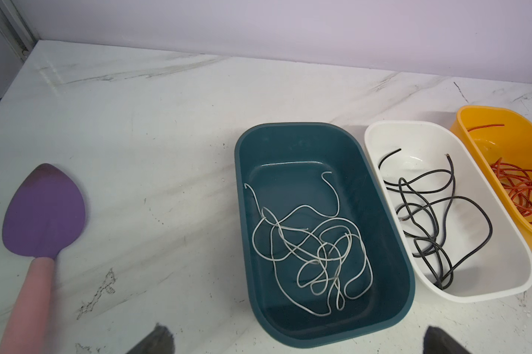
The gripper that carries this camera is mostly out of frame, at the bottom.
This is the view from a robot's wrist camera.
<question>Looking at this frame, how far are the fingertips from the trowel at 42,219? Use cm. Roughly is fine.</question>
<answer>About 33 cm straight-line.</answer>
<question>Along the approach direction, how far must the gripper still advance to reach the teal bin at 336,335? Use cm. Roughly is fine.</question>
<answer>Roughly 8 cm ahead of the tips.</answer>
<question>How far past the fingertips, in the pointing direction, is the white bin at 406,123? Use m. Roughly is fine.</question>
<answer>0.33 m.</answer>
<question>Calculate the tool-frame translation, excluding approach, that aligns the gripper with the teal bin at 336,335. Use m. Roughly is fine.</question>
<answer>It's 0.03 m to the right and 0.10 m down.</answer>
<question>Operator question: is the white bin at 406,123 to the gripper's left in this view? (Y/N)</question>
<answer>N</answer>
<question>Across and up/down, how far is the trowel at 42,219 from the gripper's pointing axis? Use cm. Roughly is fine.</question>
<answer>To line the gripper up with the trowel at 42,219 in its own frame, it should move 28 cm to the left and 5 cm down.</answer>
